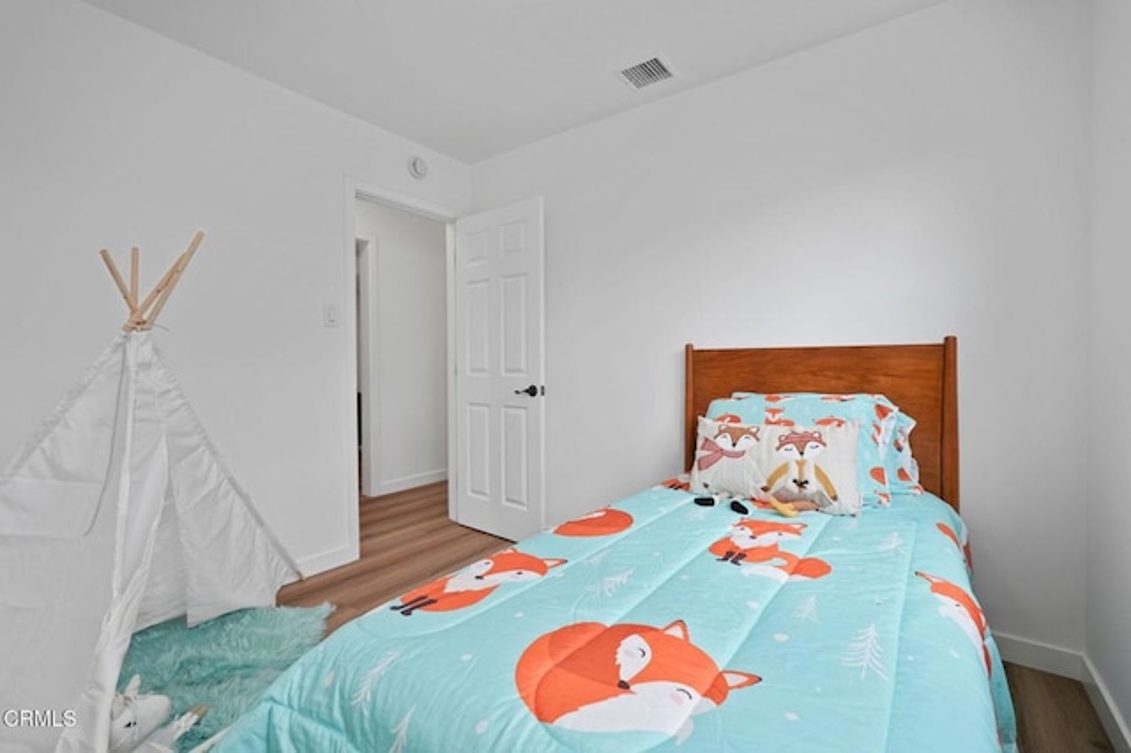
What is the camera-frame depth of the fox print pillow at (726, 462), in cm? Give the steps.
Edge pixels: (726, 422), (726, 497)
Physical size across the view ≈ 29.0 cm
Size in pixels = 497 − 422 = 75 px
Focal length ≈ 530 px
Depth = focal length × physical size / size in pixels = 530 × 29.0 / 75 = 204.9 cm
